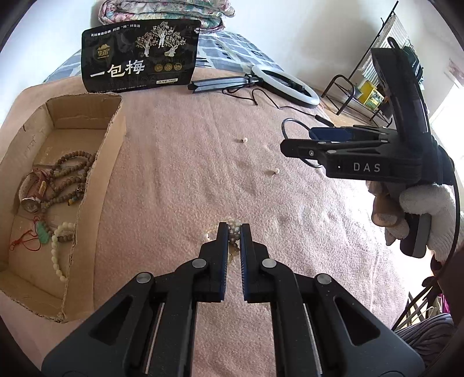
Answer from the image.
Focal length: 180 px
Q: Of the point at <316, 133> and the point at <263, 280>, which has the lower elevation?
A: The point at <316, 133>
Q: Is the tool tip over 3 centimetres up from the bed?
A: Yes
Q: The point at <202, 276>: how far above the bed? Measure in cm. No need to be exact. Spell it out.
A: Ten centimetres
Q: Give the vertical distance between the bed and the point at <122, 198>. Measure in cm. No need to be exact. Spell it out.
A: Zero centimetres
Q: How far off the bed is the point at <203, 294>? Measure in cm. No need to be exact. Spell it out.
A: Ten centimetres
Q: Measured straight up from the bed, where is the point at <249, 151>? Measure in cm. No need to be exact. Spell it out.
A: Zero centimetres
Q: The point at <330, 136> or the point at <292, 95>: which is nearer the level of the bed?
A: The point at <292, 95>
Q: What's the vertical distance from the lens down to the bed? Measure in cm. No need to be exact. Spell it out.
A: Nineteen centimetres
